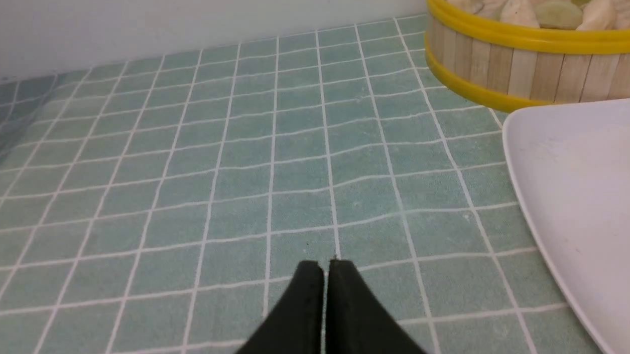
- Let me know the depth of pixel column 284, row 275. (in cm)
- Approximately 28.7 cm.
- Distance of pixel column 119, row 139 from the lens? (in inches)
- Approximately 17.0 in.
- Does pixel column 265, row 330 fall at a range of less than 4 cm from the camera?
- No.
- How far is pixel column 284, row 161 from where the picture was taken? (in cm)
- Approximately 37.3 cm.
